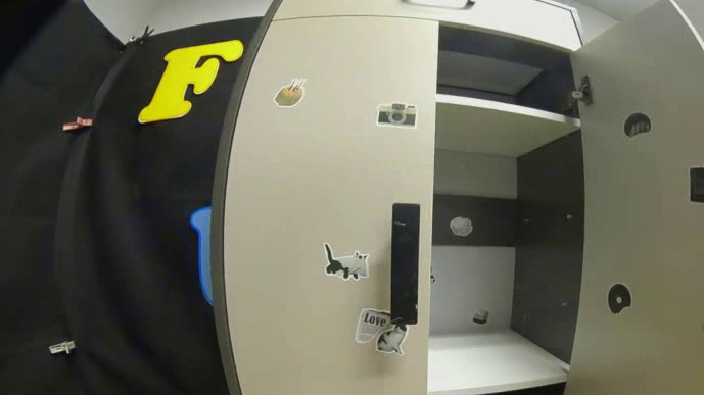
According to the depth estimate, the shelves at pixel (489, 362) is 44.4 cm from the camera.
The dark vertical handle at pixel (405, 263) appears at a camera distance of 33.3 cm.
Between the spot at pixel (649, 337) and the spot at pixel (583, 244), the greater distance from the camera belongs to the spot at pixel (583, 244).
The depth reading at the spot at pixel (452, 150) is 68.5 cm.
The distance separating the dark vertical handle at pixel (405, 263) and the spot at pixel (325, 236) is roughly 10.1 cm.
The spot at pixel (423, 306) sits 35.5 cm from the camera.
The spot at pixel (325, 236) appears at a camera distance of 37.6 cm.
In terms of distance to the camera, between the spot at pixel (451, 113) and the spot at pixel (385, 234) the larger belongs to the spot at pixel (451, 113).
